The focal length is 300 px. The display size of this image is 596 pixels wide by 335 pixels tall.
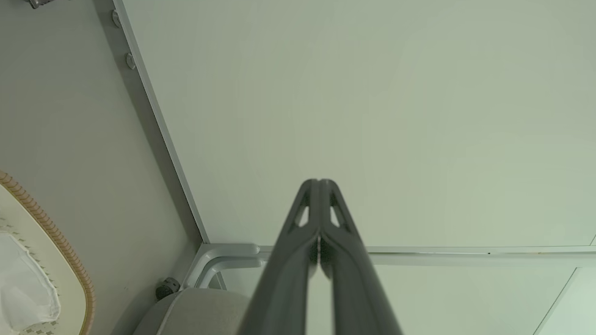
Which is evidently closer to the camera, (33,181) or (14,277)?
(14,277)

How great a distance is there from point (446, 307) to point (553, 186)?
0.505m

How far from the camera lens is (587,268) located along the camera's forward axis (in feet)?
2.528

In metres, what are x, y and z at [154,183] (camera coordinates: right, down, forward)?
(-0.381, 0.042, 0.805)

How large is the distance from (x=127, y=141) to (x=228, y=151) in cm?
23.4

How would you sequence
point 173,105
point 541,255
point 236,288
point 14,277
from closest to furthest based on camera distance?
point 14,277 → point 173,105 → point 541,255 → point 236,288

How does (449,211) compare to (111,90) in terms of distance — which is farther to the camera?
(449,211)

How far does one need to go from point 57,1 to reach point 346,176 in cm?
68.0

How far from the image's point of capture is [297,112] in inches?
26.49

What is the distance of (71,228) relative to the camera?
55.7 cm

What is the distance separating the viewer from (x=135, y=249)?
2.377 ft

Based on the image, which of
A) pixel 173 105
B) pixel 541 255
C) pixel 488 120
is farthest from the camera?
pixel 541 255

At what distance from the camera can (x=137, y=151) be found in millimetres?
743

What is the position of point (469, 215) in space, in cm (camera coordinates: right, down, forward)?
(45.5, 12.8, 76.5)

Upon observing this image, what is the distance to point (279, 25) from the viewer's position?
1.909 feet

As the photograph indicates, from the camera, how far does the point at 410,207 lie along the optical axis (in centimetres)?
77.7

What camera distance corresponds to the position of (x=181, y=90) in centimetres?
67.5

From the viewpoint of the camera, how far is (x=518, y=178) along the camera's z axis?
0.677m

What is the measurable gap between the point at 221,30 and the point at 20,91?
353mm

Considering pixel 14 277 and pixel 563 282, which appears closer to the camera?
pixel 14 277

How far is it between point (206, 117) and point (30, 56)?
32.1 cm

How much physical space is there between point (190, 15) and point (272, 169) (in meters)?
0.380

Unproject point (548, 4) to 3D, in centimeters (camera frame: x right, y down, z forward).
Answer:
(43.9, -28.8, 49.0)
